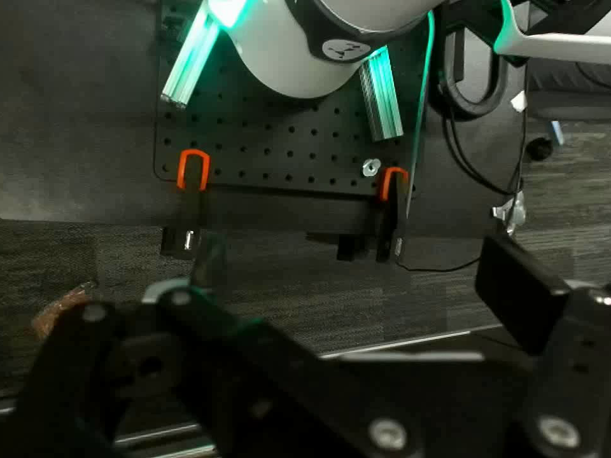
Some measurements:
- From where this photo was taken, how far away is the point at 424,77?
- Approx. 0.545m
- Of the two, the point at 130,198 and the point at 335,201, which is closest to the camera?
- The point at 130,198
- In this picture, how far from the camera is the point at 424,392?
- Approx. 0.088m
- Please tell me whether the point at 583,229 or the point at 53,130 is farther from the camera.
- The point at 583,229
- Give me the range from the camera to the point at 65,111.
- Approx. 0.439m
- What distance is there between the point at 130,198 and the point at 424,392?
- Approx. 0.427m
